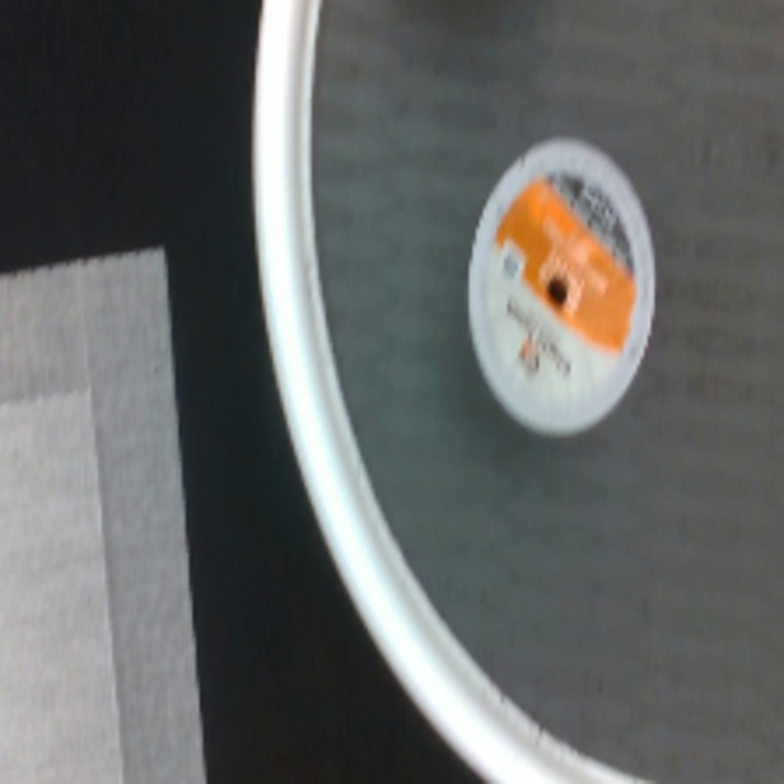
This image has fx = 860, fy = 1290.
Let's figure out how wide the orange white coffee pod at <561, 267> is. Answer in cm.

Roughly 5.0cm.

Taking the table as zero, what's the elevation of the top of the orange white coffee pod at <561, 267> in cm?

Roughly 21.5cm.

